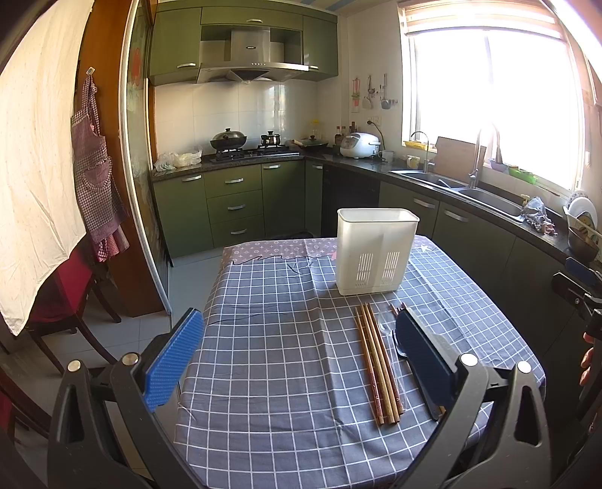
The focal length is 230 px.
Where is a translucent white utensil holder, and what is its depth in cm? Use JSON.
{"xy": [375, 240], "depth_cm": 38.1}
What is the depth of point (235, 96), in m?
1.861
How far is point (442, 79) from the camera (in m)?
1.142
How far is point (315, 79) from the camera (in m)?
2.047
